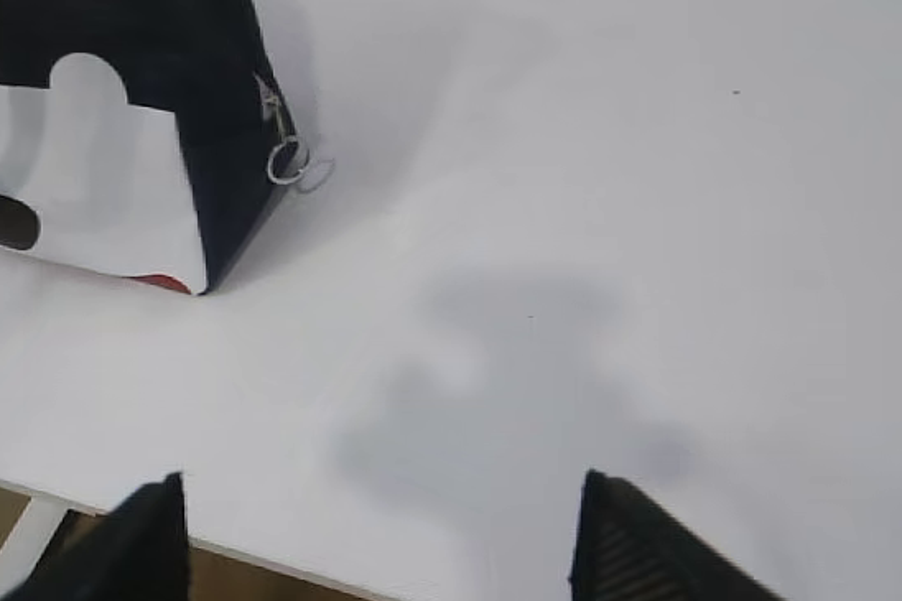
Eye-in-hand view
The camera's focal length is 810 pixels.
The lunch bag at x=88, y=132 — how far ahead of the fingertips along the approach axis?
332 mm
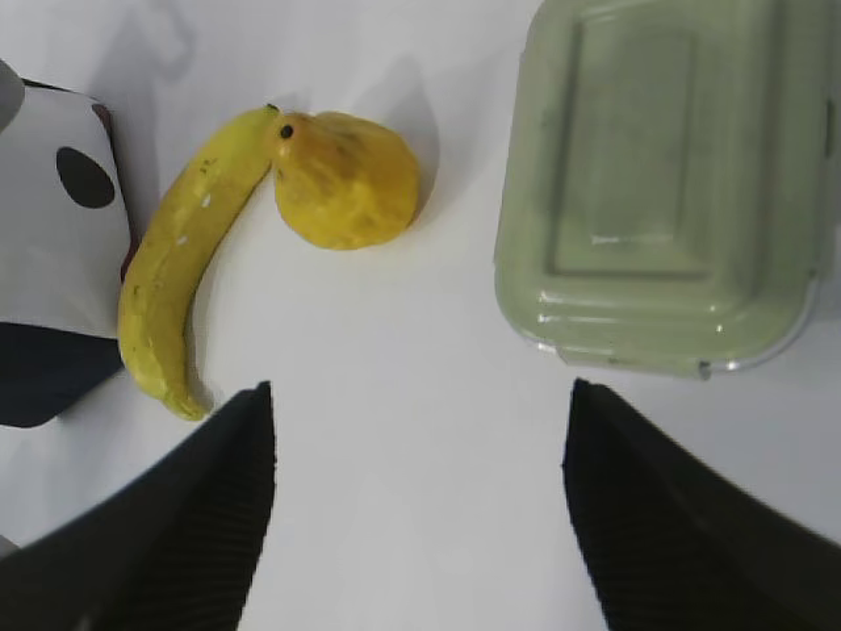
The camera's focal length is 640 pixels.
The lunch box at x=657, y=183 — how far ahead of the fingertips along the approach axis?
106 mm
